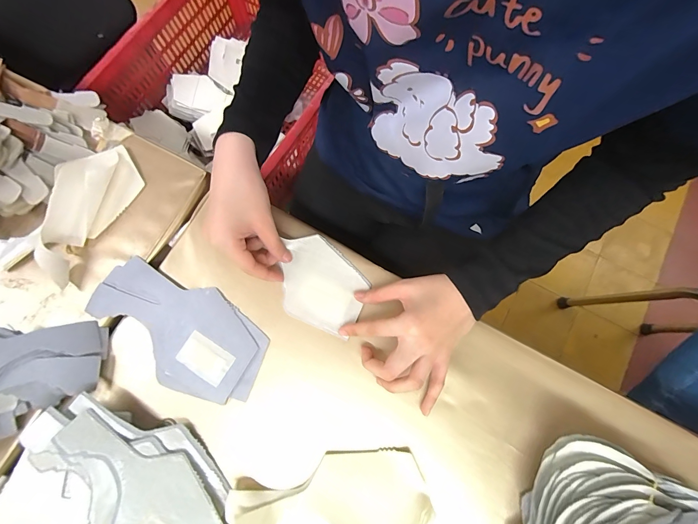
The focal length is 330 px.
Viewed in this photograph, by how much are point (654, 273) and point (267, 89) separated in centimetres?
127.0

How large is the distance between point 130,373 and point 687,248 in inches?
65.87

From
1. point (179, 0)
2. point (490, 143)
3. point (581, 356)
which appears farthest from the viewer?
point (581, 356)

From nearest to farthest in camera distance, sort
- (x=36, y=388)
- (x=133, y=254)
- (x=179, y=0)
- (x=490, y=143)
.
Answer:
1. (x=490, y=143)
2. (x=36, y=388)
3. (x=133, y=254)
4. (x=179, y=0)

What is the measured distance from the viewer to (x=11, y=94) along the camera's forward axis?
0.39 meters

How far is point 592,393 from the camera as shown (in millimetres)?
344

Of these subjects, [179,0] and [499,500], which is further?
[179,0]

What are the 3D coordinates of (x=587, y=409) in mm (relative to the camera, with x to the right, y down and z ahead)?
(250, 154, 341)

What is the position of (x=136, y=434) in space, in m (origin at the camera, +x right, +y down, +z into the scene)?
(-0.205, 0.167, 0.314)

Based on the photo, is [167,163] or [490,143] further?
[167,163]

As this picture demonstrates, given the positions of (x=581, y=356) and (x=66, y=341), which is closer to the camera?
(x=66, y=341)

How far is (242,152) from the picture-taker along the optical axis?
30.9cm

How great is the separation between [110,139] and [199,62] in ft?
1.79

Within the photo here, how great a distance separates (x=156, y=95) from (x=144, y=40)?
118 mm

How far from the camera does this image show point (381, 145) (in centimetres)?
36.0

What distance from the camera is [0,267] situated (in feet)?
1.19

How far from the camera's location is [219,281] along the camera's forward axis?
37.1 cm

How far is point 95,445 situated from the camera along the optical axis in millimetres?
299

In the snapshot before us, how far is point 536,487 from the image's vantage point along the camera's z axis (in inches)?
12.02

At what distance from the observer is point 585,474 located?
292mm

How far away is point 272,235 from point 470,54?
23.4cm

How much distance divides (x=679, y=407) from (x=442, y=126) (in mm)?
569

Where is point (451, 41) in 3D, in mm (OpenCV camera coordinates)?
(75, -162, 239)
